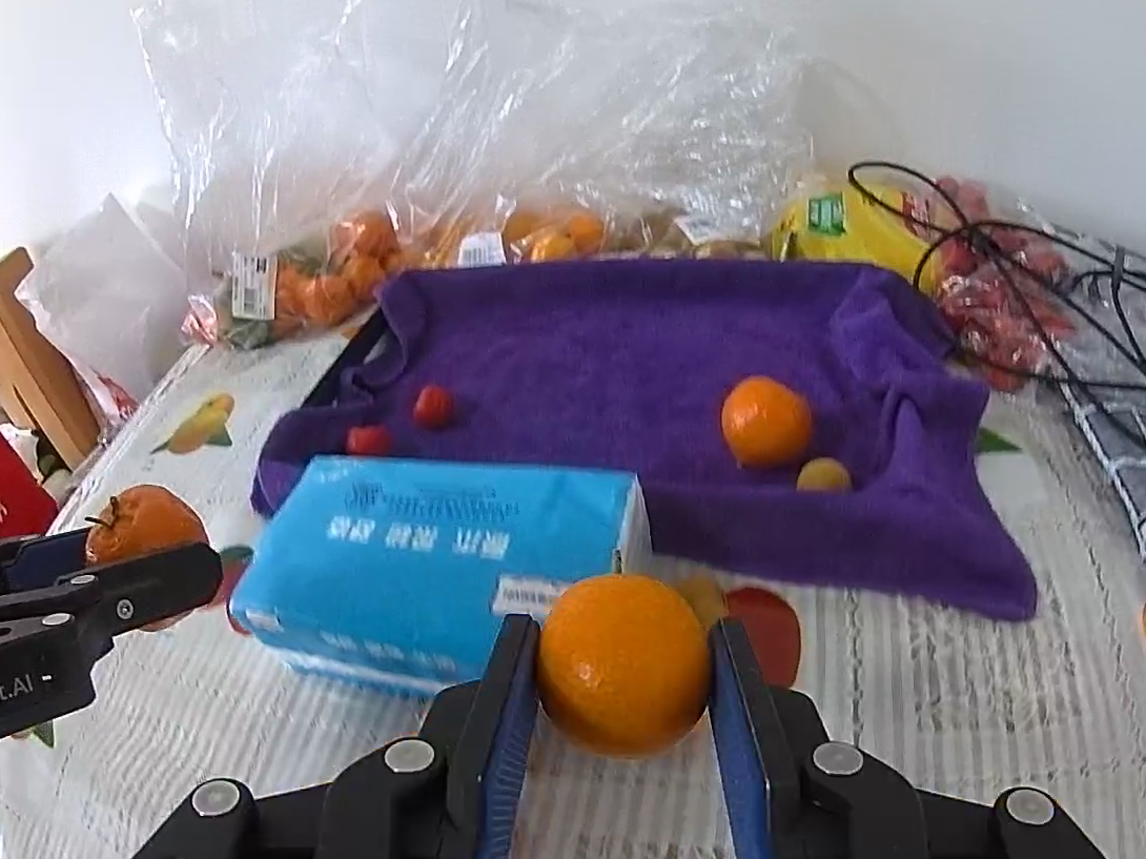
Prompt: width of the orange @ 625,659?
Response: approximately 2.9 cm

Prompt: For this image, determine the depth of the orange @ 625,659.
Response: approximately 10.3 cm

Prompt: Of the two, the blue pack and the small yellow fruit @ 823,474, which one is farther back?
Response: the small yellow fruit

